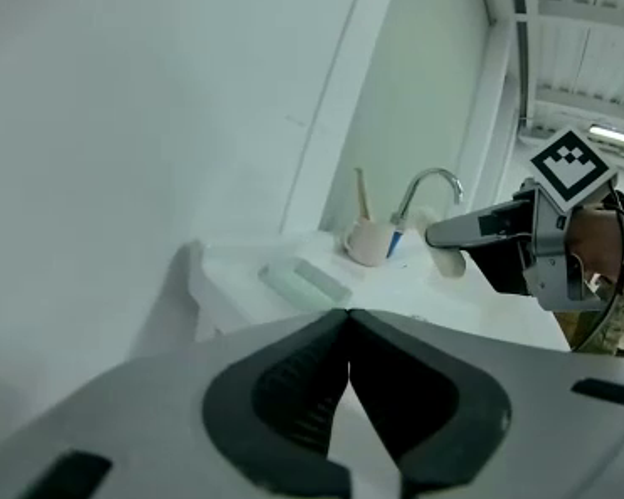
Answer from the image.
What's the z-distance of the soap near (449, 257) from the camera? 9.8 in
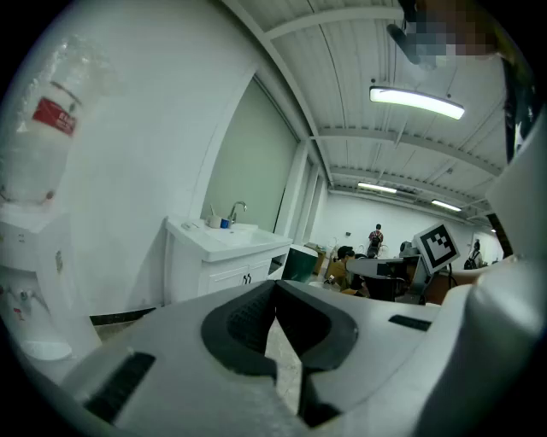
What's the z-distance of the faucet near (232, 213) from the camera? 44.1 in
